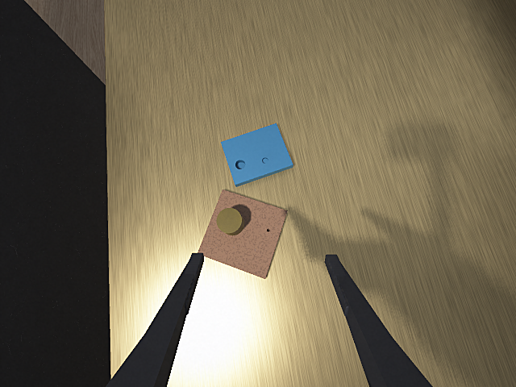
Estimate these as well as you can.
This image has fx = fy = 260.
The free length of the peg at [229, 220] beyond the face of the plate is 1.2 in.
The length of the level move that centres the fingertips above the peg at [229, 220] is 2.7 in.
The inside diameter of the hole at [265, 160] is 0.4 in.
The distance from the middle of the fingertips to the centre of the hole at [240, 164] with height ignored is 5.4 in.
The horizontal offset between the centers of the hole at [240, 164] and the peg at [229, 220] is 3.3 in.
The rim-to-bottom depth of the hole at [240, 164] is 0.4 in.
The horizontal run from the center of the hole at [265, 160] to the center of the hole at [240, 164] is 1.4 in.
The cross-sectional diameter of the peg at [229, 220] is 1.3 in.
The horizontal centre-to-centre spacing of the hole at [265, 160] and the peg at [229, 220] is 3.9 in.
